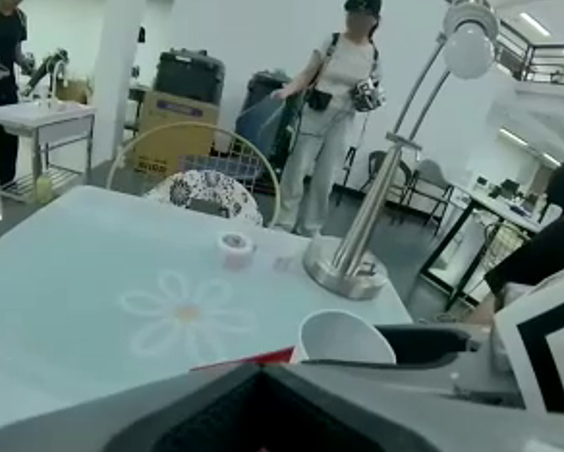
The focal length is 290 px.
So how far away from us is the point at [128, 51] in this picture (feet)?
The point at [128, 51] lies at roughly 6.3 feet from the camera.

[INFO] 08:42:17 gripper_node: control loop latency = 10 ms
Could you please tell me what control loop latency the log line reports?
10 ms

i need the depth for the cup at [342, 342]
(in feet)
The z-distance from the camera to the cup at [342, 342] is 0.7 feet.

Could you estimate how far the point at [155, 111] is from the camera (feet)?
From where the picture was taken, the point at [155, 111] is about 6.7 feet away.

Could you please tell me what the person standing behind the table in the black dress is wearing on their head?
The person standing behind the table is wearing a light top and pale trousers rather than a black dress, with a dark cap on their head.

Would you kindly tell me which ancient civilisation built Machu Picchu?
The Inca

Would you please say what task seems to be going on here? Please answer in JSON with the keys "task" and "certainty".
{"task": "handling a white cup at a table with a gripper", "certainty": "moderate"}

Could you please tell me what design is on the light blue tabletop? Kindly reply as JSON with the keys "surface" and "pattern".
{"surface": "light blue tabletop", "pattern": "a flower with pale petals and an orange-tan centre"}

